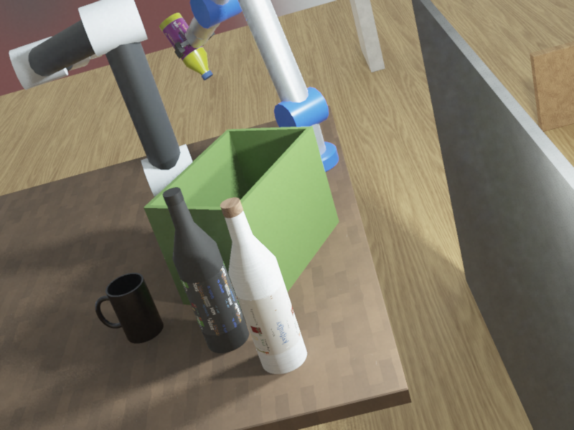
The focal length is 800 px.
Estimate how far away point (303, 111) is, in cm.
178.1
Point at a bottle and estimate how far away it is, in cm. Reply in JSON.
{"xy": [262, 296], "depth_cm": 120.5}
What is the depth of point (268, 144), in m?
1.599
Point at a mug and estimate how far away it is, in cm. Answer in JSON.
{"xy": [132, 308], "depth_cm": 142.0}
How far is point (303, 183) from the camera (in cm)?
151.2
